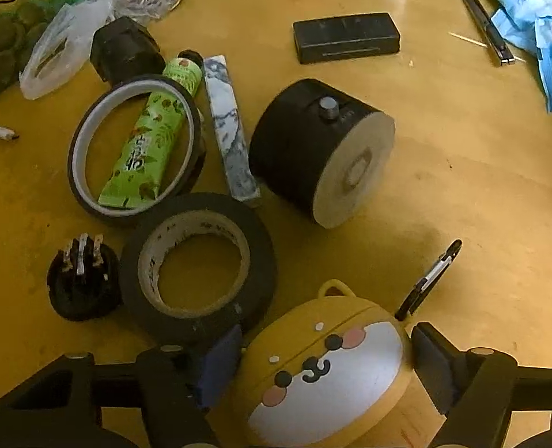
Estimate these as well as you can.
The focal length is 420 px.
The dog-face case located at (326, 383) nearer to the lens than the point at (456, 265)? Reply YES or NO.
YES

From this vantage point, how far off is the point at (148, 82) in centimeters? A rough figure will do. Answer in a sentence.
The picture puts the point at (148, 82) at a depth of 24cm.

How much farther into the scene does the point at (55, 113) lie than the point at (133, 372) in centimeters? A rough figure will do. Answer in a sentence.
The distance from the camera to the point at (55, 113) exceeds that to the point at (133, 372) by 19cm.

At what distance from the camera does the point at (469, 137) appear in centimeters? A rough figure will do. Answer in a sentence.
The distance from the camera to the point at (469, 137) is 23cm.

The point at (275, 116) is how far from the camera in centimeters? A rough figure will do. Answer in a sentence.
The z-distance from the camera to the point at (275, 116) is 18cm.

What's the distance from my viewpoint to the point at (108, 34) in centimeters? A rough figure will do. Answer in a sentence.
The distance from the camera to the point at (108, 34) comes out to 25cm.

